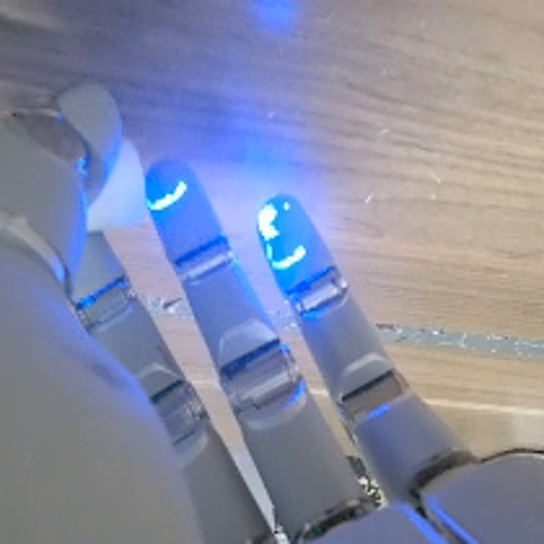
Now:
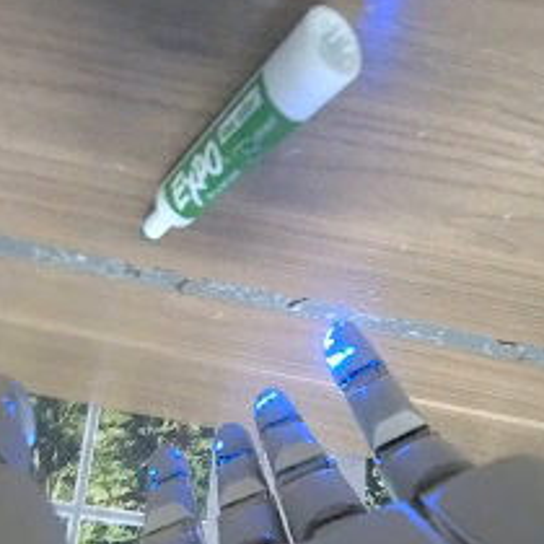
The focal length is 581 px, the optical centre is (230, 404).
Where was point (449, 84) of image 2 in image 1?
[291, 59]
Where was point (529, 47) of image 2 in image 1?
[367, 17]
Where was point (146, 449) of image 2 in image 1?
hidden
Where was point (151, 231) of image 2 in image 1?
out of view
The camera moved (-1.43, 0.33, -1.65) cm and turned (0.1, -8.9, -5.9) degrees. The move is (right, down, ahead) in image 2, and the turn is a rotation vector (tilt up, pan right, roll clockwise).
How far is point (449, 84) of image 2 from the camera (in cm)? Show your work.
Same point in image 1: (291, 59)
Lens distortion: small, but non-square pixels can throw off triangulation
Depth ~ 16.9 cm
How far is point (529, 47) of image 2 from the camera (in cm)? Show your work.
Same point in image 1: (367, 17)
Lens distortion: small, but non-square pixels can throw off triangulation
Depth ~ 15.5 cm
